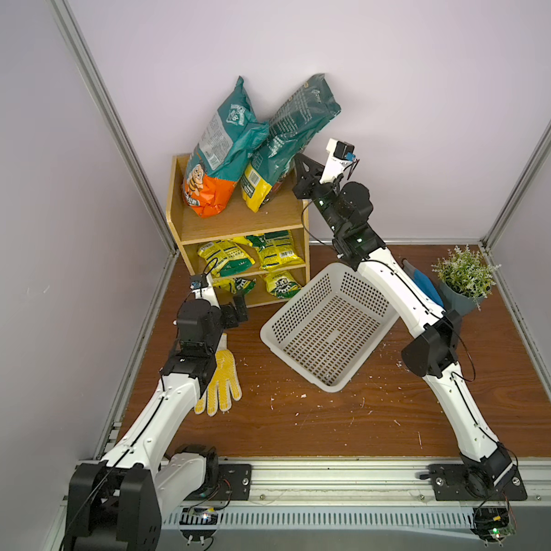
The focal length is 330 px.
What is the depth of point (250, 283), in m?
1.054
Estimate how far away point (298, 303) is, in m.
0.965
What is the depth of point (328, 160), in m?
0.680
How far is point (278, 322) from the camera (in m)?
0.925
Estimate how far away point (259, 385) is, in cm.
89.9
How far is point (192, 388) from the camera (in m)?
0.568
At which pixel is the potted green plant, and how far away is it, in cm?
(466, 278), 91.4 cm
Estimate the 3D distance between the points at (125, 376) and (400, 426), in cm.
78.6
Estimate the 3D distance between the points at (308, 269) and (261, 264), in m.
0.136
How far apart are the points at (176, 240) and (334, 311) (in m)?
0.507
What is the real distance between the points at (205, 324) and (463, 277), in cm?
68.5
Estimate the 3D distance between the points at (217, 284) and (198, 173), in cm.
38.0
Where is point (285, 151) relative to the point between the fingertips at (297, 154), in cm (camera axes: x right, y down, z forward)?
-2.8, -1.1, 0.9
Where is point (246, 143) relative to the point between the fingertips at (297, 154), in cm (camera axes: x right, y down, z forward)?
-11.0, -1.4, -2.5
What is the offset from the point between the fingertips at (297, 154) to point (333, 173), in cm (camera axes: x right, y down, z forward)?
7.7, 6.0, -6.0
